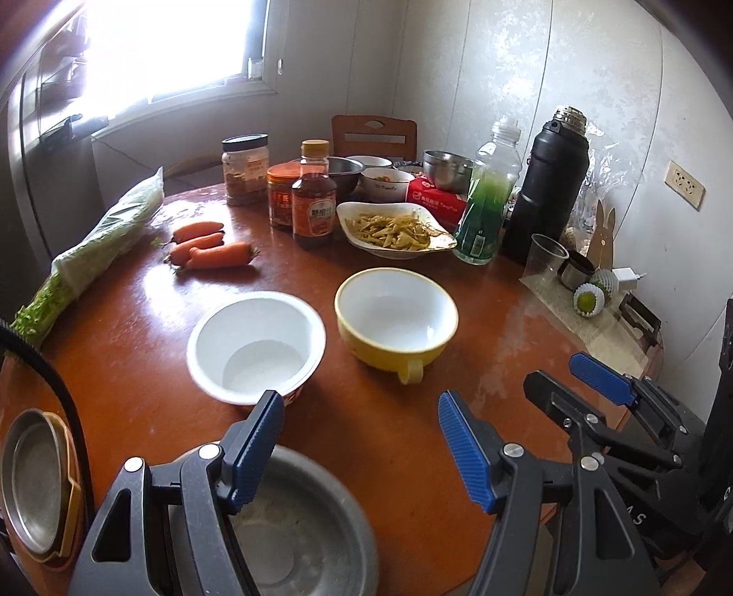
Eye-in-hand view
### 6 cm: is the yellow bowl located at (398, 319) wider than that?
Yes

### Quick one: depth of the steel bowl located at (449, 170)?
41.2 cm

